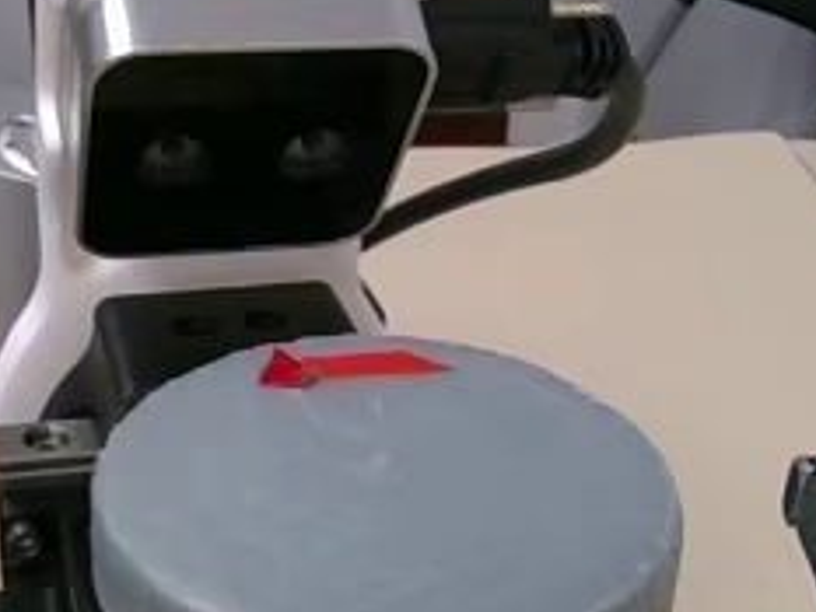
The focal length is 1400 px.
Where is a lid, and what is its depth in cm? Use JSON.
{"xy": [404, 557], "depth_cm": 9.8}
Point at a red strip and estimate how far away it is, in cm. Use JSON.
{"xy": [288, 372], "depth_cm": 12.2}
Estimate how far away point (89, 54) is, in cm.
15.9
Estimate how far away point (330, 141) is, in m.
0.176
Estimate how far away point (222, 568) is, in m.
0.097
